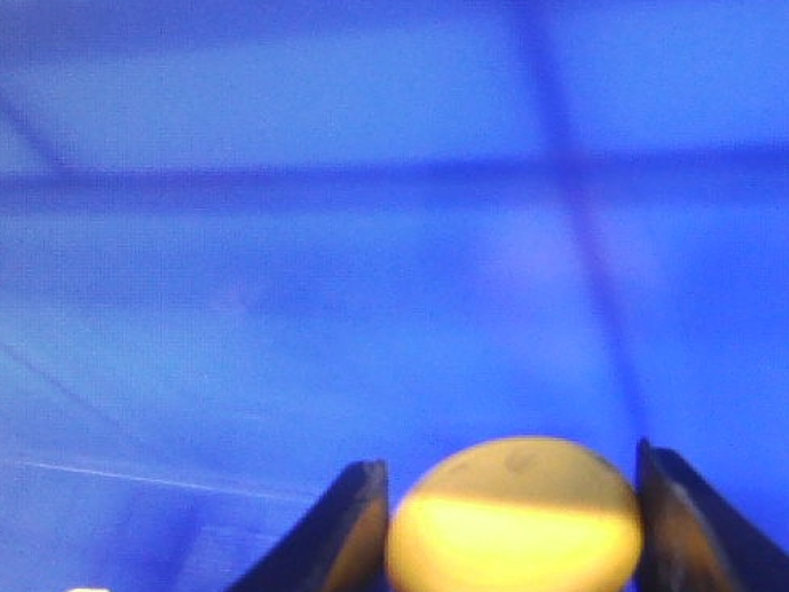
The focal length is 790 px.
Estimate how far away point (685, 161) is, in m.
0.09
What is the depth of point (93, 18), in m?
0.09
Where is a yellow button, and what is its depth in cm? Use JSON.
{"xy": [513, 541], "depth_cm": 9.9}
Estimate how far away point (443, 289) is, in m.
0.12
